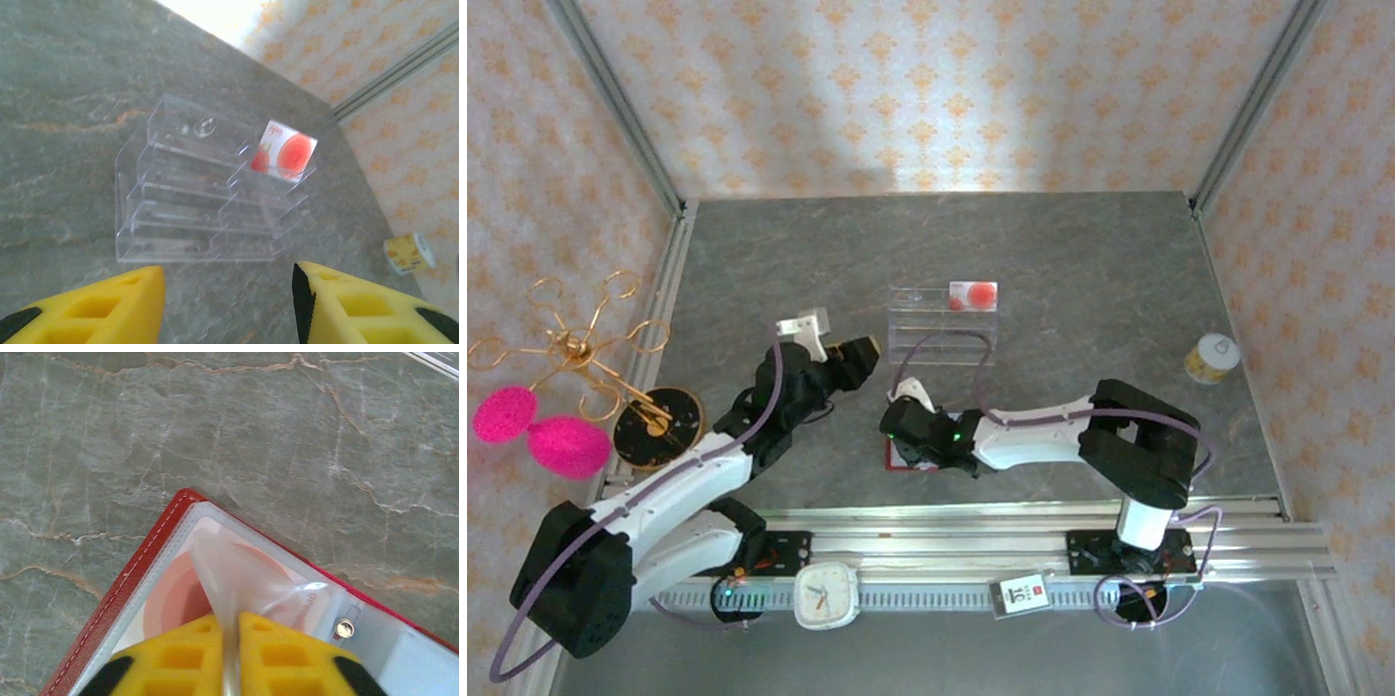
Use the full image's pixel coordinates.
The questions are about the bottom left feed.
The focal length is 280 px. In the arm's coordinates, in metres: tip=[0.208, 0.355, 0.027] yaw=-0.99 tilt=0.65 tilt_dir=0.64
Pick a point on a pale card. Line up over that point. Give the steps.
Pale card: at (168, 599)
Spot straight below the gripper: (234, 621)
Offset right in the picture ≈ -0.025 m
Offset up in the picture ≈ 0.008 m
Picture right, in the arm's axes = (cos(yaw), sin(yaw)) = (cos(-0.99), sin(-0.99)) = (0.549, -0.836)
Picture up, in the arm's axes = (-sin(yaw), cos(yaw)) = (0.836, 0.549)
Move = offset right × picture right + offset up × picture up = -0.025 × (0.549, -0.836) + 0.008 × (0.836, 0.549) = (-0.007, 0.025) m
New position = tip + move = (0.208, 0.355) + (-0.007, 0.025) = (0.201, 0.380) m
Distance to move = √((-0.007)² + 0.025²) = 0.026 m
Lined up before moving (within 0.02 m)? 0.026 ≥ 0.02, so no
